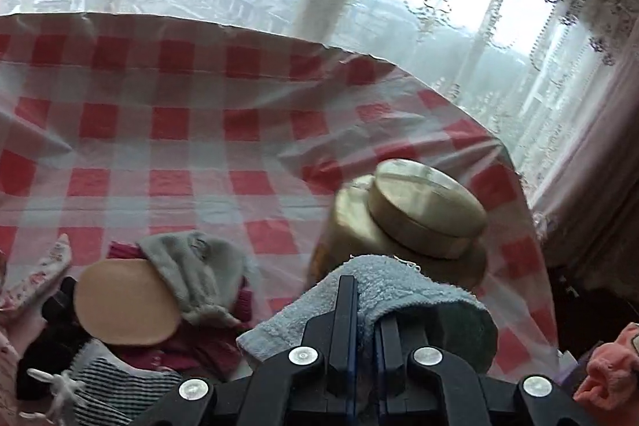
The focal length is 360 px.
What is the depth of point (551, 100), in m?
1.070
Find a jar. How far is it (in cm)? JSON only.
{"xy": [406, 210], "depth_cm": 23.9}
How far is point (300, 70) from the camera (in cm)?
59.0
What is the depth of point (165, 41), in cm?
46.4
